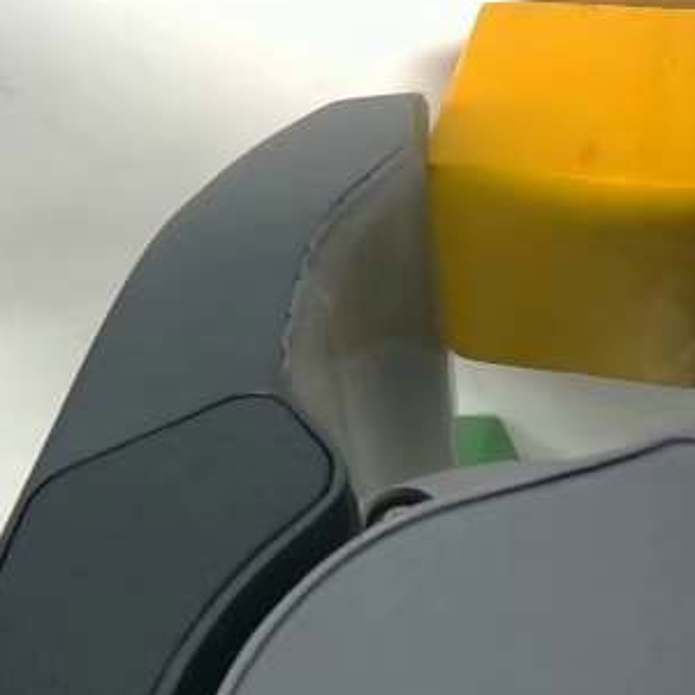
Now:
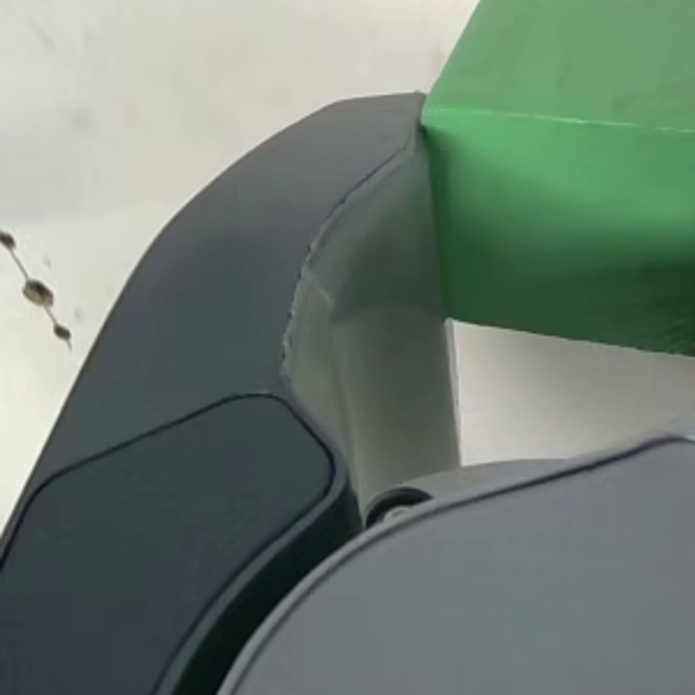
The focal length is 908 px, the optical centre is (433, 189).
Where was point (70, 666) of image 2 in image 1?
on the gripper
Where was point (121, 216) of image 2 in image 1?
[4, 361]
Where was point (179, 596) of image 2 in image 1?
on the gripper
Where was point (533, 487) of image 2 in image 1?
on the gripper
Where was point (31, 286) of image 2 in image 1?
out of view
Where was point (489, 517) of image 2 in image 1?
on the gripper
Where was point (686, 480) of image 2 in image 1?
on the gripper
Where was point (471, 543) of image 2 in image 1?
on the gripper
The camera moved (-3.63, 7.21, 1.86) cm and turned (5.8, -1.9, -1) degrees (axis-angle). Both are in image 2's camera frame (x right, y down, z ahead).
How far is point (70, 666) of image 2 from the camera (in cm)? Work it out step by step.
Match in image 1: it moves with the camera, so can't triangulate
Depth ~ 5.8 cm
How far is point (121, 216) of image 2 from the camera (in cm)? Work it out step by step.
Match in image 1: (4, 361)
Lens distortion: small
Corrected for the turn = (4, 361) rotated by (-5.8, 1.9, 1) degrees = (27, 448)
Parallax in y = 448 - 216 = 232 px
Pixels from centre = 448 - 189 = 259 px
Depth = (focal length * move down - pixels from centre * move ahead) / parallax = (908 * 7.21 - 259 * 1.86) / 232 = (6546.68 - 481.74) / 232 = 6064.94 / 232 = 26.1 cm
